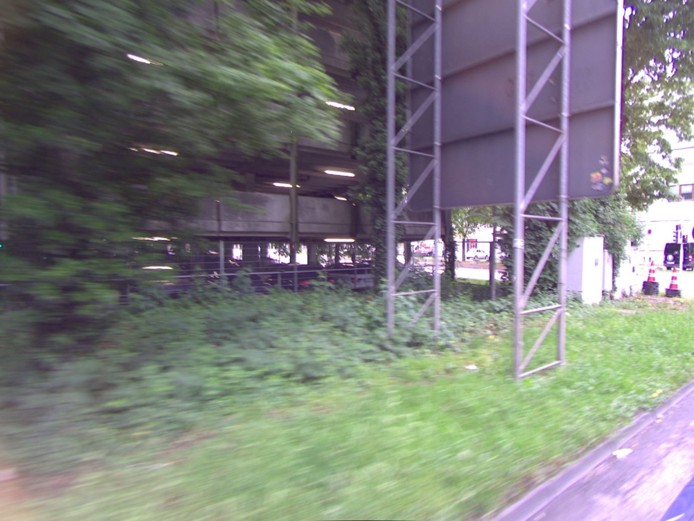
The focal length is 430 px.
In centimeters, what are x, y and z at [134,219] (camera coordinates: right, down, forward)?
(-246, -46, 514)

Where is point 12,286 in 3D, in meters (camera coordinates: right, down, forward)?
(-2.79, 0.21, 3.75)

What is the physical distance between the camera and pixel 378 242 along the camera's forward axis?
1218cm

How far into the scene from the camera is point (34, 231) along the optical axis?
3.88 metres

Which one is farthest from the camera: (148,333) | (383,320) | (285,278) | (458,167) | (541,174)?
(285,278)

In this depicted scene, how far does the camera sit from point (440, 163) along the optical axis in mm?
6573

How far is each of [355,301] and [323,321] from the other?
2257mm

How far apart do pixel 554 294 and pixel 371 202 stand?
5419 millimetres

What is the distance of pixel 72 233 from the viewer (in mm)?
3913

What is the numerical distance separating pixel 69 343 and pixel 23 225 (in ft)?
14.7

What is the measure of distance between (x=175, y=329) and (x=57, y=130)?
4287mm

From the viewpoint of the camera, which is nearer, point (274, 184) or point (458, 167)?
point (458, 167)

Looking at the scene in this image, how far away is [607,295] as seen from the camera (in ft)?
36.8

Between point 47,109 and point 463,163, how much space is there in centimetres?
500

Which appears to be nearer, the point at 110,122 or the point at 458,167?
the point at 110,122

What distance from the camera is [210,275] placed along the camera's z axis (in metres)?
13.0

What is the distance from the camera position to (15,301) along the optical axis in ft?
13.3

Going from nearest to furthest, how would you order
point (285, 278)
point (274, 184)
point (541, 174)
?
point (541, 174) < point (285, 278) < point (274, 184)

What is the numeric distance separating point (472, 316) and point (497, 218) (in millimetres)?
2774

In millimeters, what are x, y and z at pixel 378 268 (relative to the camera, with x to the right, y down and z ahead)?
(922, 229, 12227)

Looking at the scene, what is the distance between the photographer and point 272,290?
13397 mm

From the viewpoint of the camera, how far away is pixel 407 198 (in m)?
6.16

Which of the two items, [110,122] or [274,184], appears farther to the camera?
[274,184]
